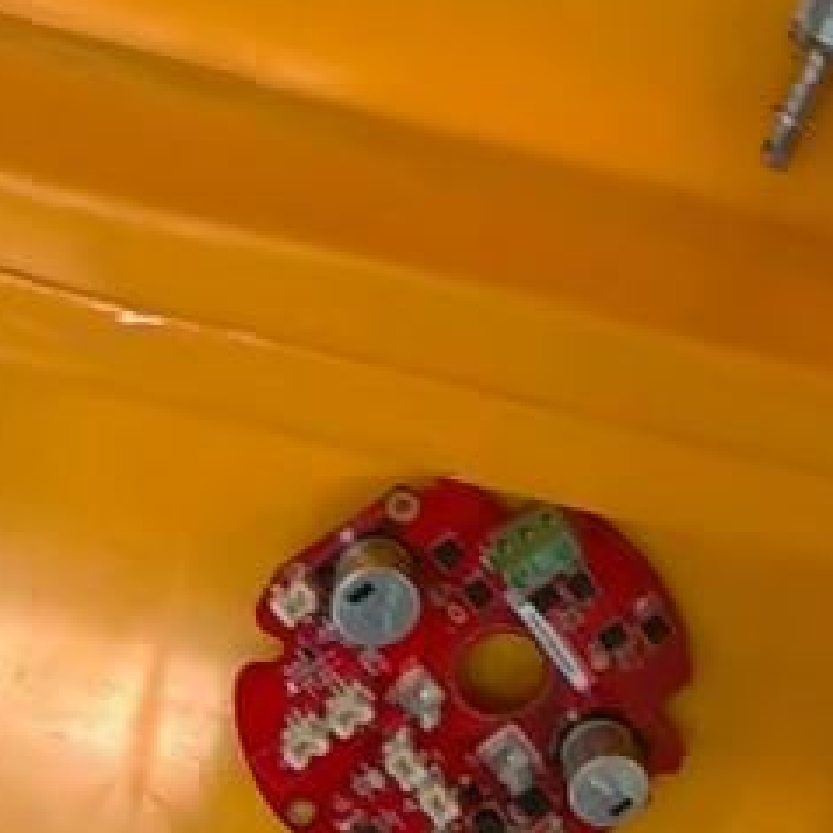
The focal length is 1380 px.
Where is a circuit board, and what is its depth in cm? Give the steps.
Pixel: (383, 715)
Endpoints: (283, 647), (680, 747)
Size in pixels = √((680 - 283)² + (747 - 647)²) = 409 px
Real size ≈ 8.6 cm
Depth = focal length · real size / size in pixels = 1380 · 8.6 / 409 = 29.0 cm
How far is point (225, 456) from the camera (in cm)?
27.1
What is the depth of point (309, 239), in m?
0.20
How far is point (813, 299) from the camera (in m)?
0.23
